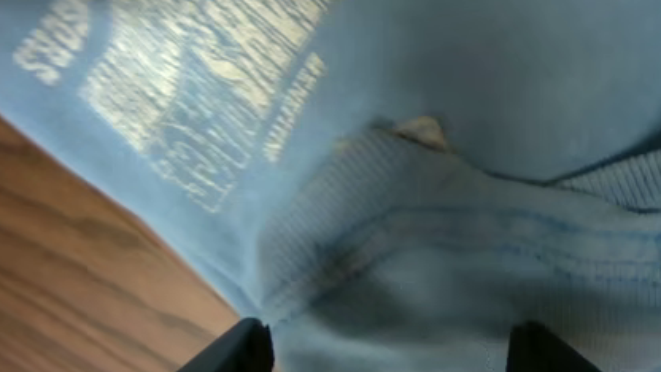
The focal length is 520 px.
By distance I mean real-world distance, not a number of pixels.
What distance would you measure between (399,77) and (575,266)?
0.169 ft

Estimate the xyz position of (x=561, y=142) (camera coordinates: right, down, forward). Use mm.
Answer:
(46, -9, 97)

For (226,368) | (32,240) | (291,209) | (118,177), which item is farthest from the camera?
(32,240)

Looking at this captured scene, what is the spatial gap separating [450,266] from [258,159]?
52 mm

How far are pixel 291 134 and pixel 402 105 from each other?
0.027 metres

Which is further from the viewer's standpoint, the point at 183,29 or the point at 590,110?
the point at 183,29

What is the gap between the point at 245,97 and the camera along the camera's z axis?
0.402 ft

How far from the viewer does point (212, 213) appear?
13.8 centimetres

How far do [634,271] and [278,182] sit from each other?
0.078 m

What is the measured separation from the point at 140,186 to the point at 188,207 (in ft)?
0.049

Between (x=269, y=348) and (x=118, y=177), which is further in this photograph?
(x=118, y=177)

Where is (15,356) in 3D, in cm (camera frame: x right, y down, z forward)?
(-11.4, 6.2, 20.4)

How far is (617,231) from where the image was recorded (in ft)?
0.304

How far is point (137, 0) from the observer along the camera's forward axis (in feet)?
0.407

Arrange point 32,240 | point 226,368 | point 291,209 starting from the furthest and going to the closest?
point 32,240 > point 291,209 > point 226,368

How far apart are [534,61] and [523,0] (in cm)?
1.2

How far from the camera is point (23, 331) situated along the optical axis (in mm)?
200

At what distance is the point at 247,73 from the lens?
120mm

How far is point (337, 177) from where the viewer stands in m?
0.113

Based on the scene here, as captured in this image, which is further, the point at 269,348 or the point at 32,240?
the point at 32,240

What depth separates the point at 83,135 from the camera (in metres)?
0.144

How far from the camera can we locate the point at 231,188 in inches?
5.27

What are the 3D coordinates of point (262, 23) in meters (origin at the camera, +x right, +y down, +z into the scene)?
(-0.014, -0.035, 0.112)
